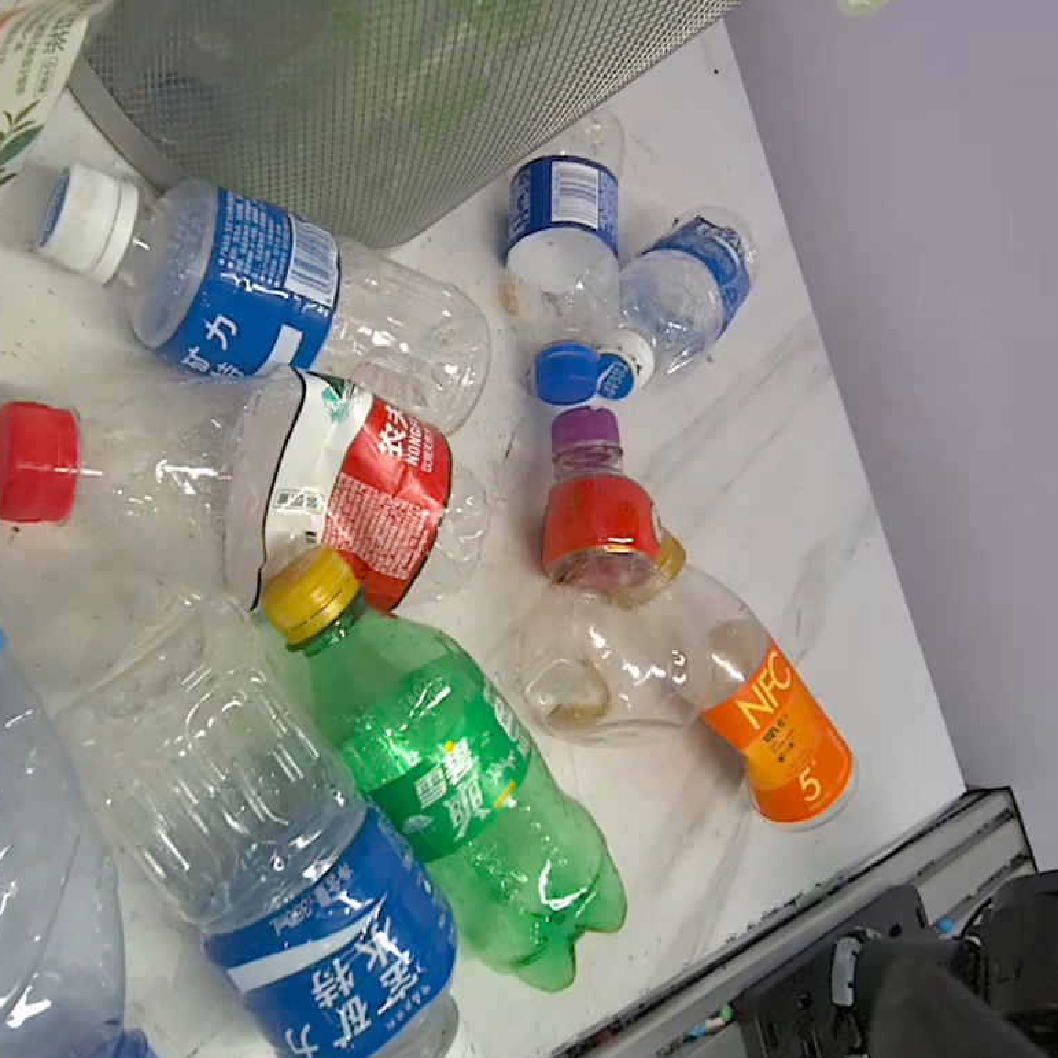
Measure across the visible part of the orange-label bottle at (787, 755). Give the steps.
Actual size ~ 7.4 cm
Edges: (742, 689), (825, 811)
Apparent size = sqrt((825 - 742)**2 + (811 - 689)**2) = 148 px
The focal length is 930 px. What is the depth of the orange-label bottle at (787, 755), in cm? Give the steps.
Distance = focal length * actual size / apparent size = 930 * 7.4 / 148 = 46.5 cm
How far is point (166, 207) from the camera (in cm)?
30.0
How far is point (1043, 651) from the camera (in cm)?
69.6
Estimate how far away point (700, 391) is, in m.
0.59
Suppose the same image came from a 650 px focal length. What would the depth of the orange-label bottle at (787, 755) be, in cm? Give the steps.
Distance = focal length * actual size / apparent size = 650 * 7.4 / 148 = 32.5 cm
